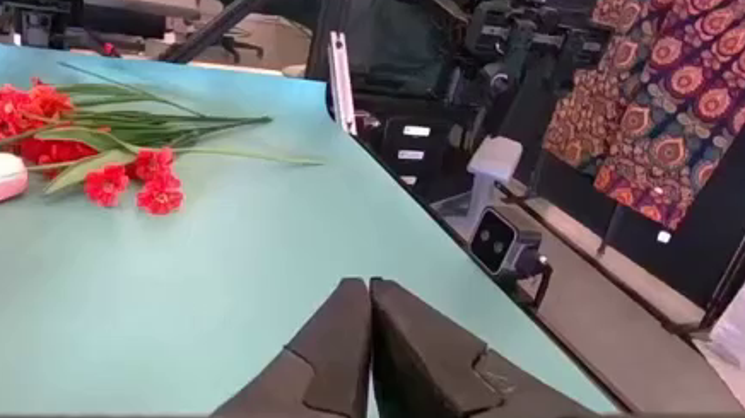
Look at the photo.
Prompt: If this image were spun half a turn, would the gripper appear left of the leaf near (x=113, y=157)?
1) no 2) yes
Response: 2

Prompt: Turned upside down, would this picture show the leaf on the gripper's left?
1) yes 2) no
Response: 2

